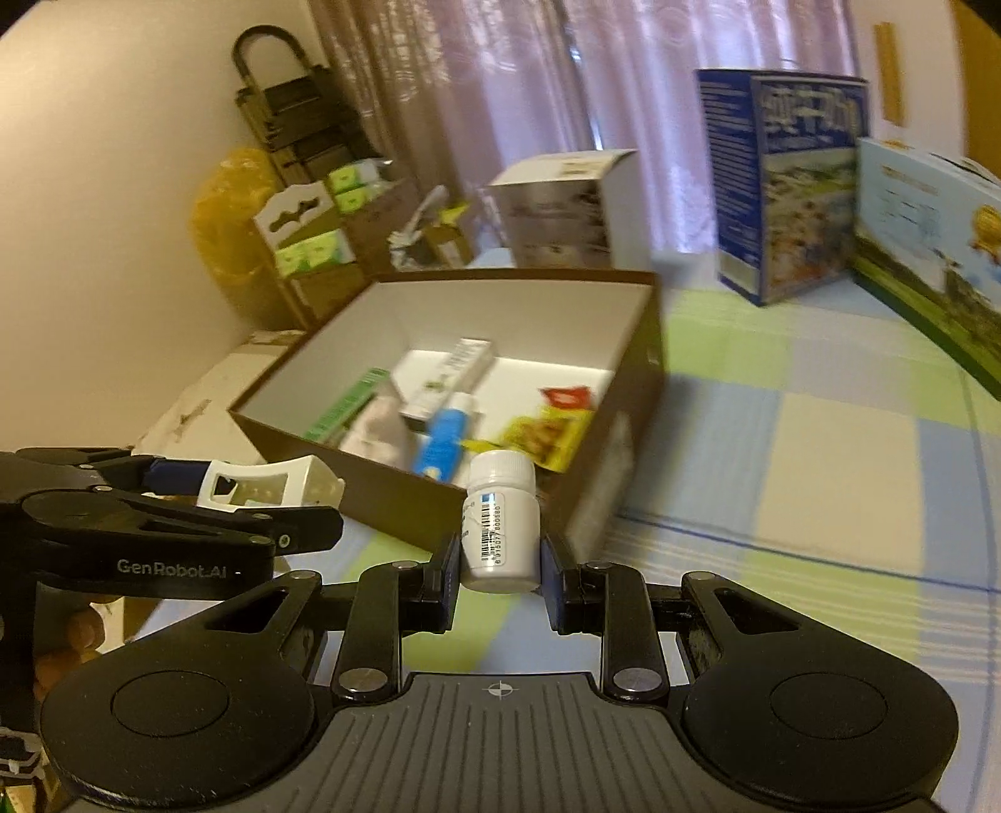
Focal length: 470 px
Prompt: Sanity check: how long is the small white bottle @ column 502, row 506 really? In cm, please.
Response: roughly 4.6 centimetres

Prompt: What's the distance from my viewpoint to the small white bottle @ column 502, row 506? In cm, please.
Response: roughly 14.0 centimetres

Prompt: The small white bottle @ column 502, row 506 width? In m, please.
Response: roughly 0.023 metres

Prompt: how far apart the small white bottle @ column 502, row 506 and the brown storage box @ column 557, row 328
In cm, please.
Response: roughly 34.8 centimetres

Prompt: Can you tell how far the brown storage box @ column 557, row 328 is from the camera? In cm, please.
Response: roughly 46.0 centimetres

